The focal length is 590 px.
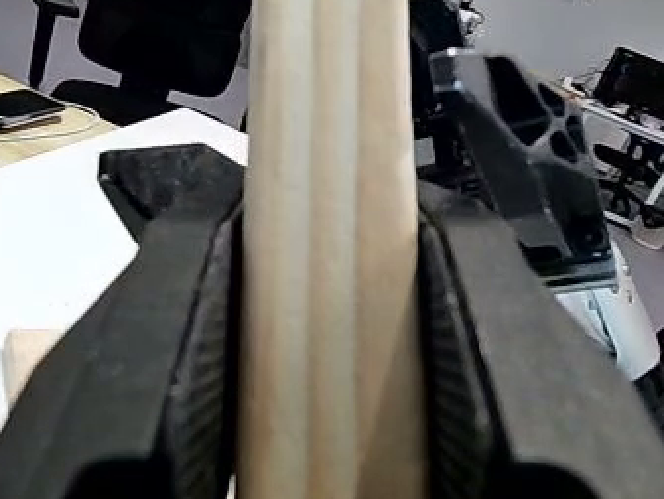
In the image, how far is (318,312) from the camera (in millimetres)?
72

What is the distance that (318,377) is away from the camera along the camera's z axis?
0.071 metres

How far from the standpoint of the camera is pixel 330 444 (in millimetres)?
70

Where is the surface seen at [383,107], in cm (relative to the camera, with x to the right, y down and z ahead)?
(0.7, -1.9, 7.8)

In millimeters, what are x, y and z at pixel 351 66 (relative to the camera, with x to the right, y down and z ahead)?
(3, -25, 79)

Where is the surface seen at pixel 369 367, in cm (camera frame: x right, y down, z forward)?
(0.4, 1.4, 7.1)

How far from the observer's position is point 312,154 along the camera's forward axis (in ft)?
0.248

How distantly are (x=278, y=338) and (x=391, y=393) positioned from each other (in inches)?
0.57

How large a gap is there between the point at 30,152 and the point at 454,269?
775 mm

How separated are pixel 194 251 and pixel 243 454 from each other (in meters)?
0.024

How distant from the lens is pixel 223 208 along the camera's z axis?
8.0cm

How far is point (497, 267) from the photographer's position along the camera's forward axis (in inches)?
2.71

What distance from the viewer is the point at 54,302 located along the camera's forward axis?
512 mm

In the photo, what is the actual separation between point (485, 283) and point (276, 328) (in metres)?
0.025

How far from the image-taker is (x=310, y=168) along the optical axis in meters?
0.075

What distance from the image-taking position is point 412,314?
7.3 cm
